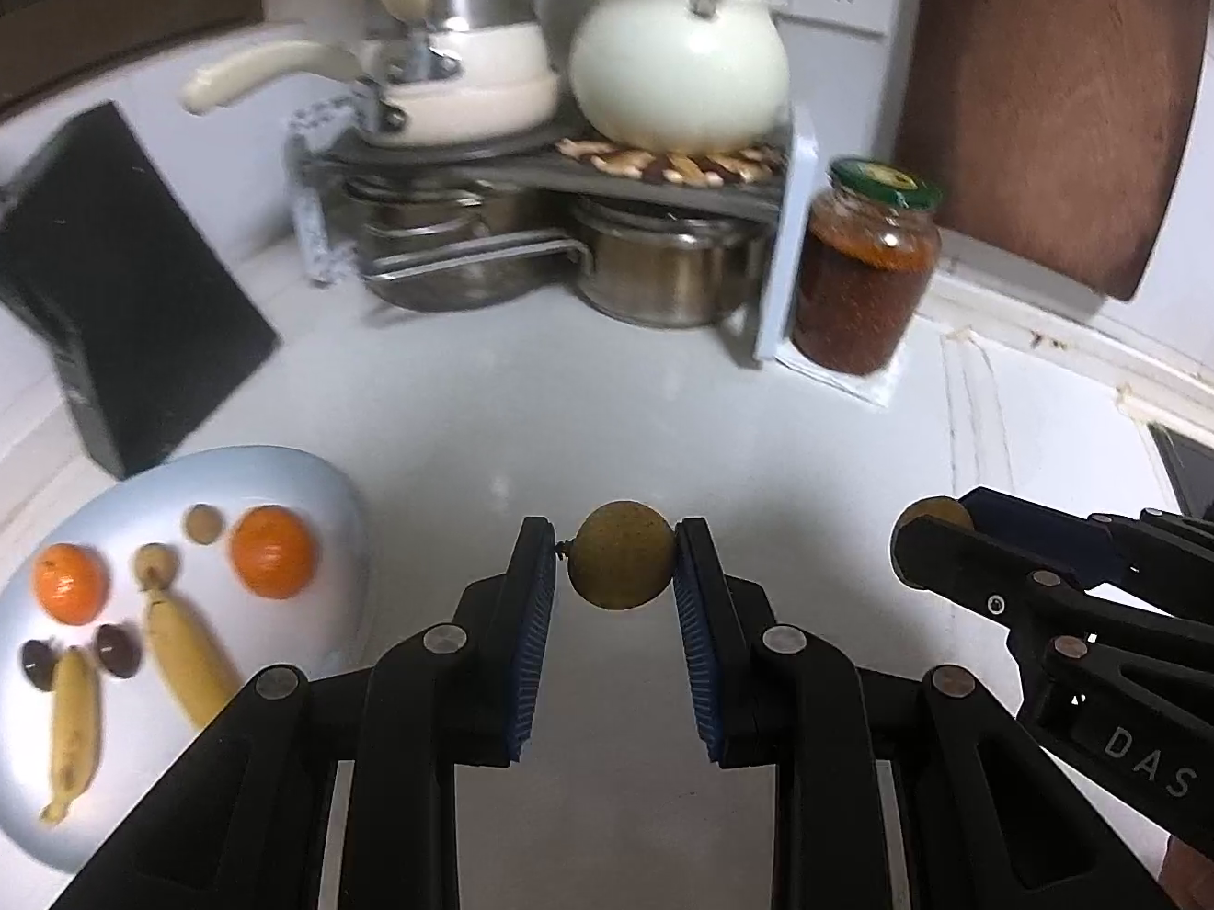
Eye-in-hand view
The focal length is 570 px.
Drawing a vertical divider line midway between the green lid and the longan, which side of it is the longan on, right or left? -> left
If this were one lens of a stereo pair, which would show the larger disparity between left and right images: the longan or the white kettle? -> the longan
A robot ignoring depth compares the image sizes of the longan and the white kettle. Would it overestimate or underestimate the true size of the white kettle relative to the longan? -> underestimate
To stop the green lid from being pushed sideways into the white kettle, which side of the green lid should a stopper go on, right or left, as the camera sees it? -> left
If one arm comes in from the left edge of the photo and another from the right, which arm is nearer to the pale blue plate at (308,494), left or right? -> left
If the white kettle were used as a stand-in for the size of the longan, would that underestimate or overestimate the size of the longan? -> overestimate
